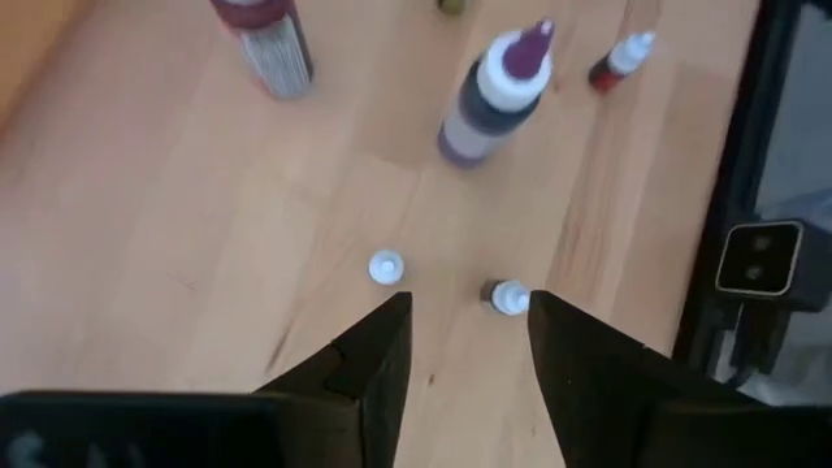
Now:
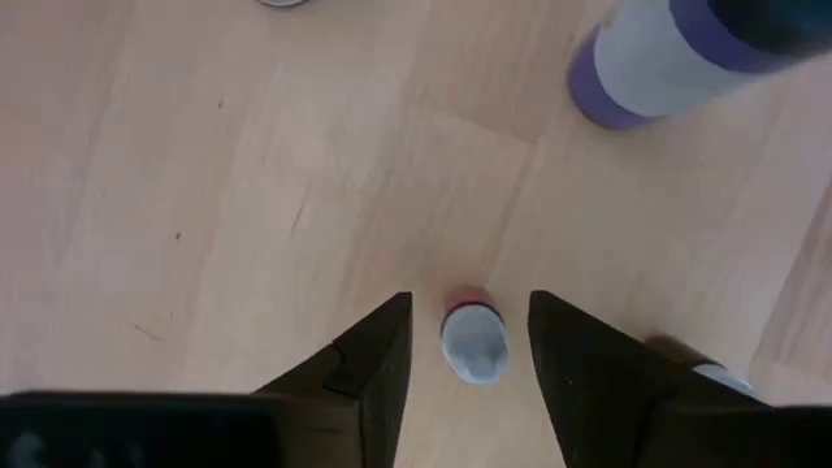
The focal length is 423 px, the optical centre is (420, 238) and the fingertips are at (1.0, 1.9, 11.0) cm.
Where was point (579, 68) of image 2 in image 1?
[440, 136]
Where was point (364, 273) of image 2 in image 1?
[323, 244]
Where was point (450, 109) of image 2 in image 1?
[376, 155]
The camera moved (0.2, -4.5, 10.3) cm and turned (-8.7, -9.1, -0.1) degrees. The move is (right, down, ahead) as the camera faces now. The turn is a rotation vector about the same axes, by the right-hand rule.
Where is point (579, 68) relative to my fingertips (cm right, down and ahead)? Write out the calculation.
In image 1: (440, 136)
Lens distortion: small
Without the rotation = (440, 136) rotated by (8.7, 9.1, 0.1) degrees = (512, 62)
Shift in x = 512 - 579 = -67 px
Pixels from centre = 512 - 420 = 92 px
Depth = (focal length * move right - pixels from centre * move ahead) / shift = (423 * 0.2 - 92 * 10.3) / (-67) = (84.6 - 947.6) / (-67) = -863 / (-67) = 12.9 cm
Right of the camera = (x - centre x) * depth / focal length = (579 - 420) * 12.9 / 423 = 4.8 cm
Down from the camera = (y - centre y) * depth / focal length = (68 - 238) * 12.9 / 423 = -5.2 cm
From the fingertips = (right, down, depth) - fingertips = (4.8, -5.2, 12.9) - (1.0, 1.9, 11.0) = (3.8, -7.1, 1.9) cm
Between the fingers? no
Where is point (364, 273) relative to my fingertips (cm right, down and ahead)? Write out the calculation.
In image 1: (323, 244)
Lens distortion: small
Without the rotation = (323, 244) rotated by (8.7, 9.1, 0.1) degrees = (391, 180)
Shift in y = 180 - 273 = -93 px
Pixels from centre = 180 - 238 = -58 px
Depth = (focal length * move down - pixels from centre * move ahead) / shift = (423 * (-4.5) - (-58) * 10.3) / (-93) = (-1903.5 - (-597.4)) / (-93) = -1306.1 / (-93) = 14.0 cm
Right of the camera = (x - centre x) * depth / focal length = (364 - 420) * 14.0 / 423 = -1.9 cm
Down from the camera = (y - centre y) * depth / focal length = (273 - 238) * 14.0 / 423 = 1.2 cm
From the fingertips = (right, down, depth) - fingertips = (-1.9, 1.2, 14.0) - (1.0, 1.9, 11.0) = (-2.9, -0.7, 3.0) cm
Between the fingers? no
